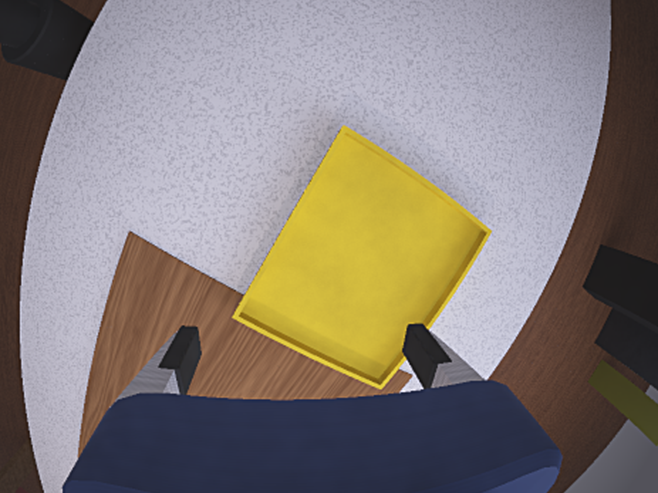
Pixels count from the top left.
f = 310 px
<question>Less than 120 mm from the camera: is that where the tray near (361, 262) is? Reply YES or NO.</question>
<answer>NO</answer>
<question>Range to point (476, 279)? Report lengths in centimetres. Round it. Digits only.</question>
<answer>28</answer>
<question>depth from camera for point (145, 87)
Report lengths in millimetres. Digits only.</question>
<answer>206</answer>
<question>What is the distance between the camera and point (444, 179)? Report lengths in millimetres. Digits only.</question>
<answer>251</answer>
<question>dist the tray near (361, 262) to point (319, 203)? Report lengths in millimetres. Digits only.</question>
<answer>59</answer>
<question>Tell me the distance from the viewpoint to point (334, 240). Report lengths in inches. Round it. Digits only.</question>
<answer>10</answer>
